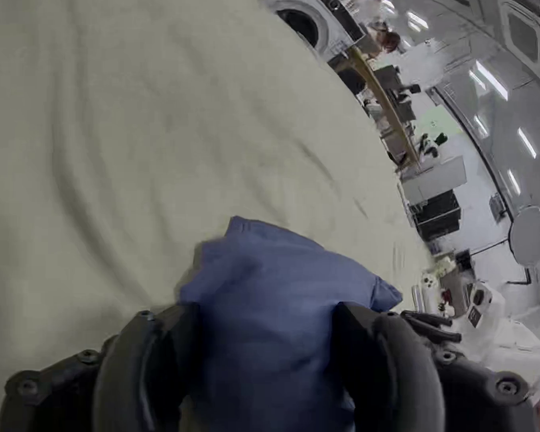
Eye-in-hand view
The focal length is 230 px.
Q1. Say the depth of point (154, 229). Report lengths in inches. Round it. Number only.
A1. 4

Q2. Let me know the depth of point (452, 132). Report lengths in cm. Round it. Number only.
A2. 366

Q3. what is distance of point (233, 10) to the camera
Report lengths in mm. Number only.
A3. 281

